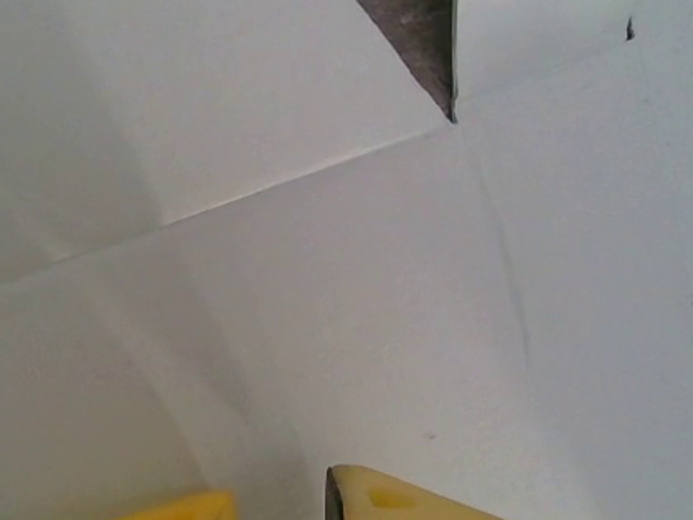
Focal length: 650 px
1. Is the spot at (467,58) less than 0.22 m from the camera?
yes
2. Judging from the image, how far is the spot at (413,103) from the spot at (322,5) in m? Reply in plain English.
The direct distance between the spot at (413,103) and the spot at (322,5) works out to 0.021 m.
3. How far does the spot at (551,453) lie from the point of view of this shot in m? Reply in plain English.
From the lens, the spot at (551,453) is about 0.120 m away.
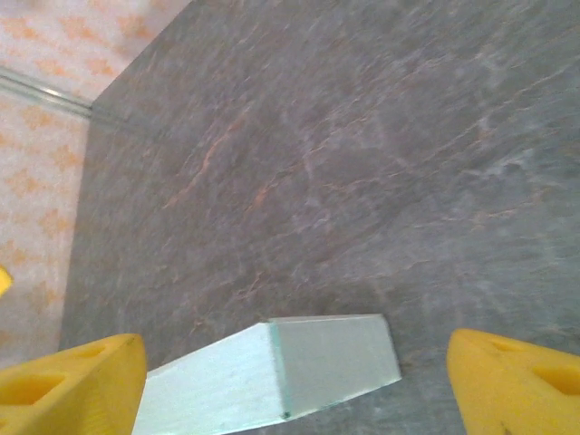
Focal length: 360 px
4. Is the spot at (272,79) less than 0.56 m from the camera?
yes
5. Judging from the image, how far is the spot at (233,224) from the spot at (333,255) in m? Reply in plain English.
The direct distance between the spot at (233,224) and the spot at (333,255) works out to 0.128 m.
6. How far does the spot at (20,374) lie from the point of view of this shot in m? Reply in plain English.
From the lens, the spot at (20,374) is about 0.071 m away.
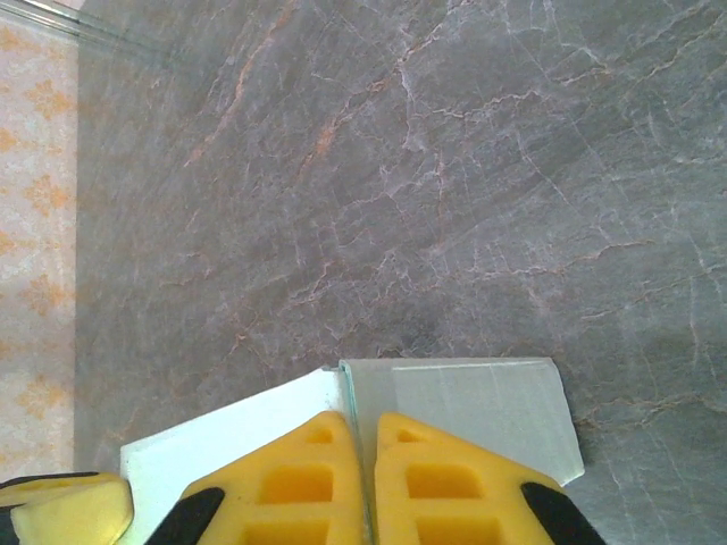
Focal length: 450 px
7. Is the spot at (665,402) less than 0.3 m from the camera?
yes
8. Judging from the image, how far is the spot at (243,167) from the spot at (665,402) in m? Reply in plain English.
The direct distance between the spot at (243,167) and the spot at (665,402) works out to 0.279 m.
9. How far does the spot at (168,31) lie from the point of view of this shot in m? Reply in plain English.
From the lens, the spot at (168,31) is about 0.417 m away.
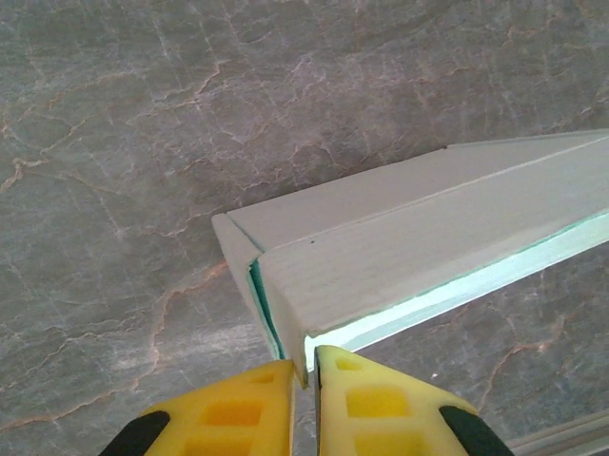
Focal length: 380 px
10. Is the spot at (145,263) less than 0.4 m from the camera?
yes
11. Judging from the image, how far is the spot at (455,352) from the spot at (113,337) in m? Reply in plain English.
The direct distance between the spot at (455,352) and the spot at (113,337) works out to 0.223 m.
12. How far does the spot at (455,352) lie from the point of view of this shot in m? Reply in plain English.
From the lens, the spot at (455,352) is about 0.266 m away.
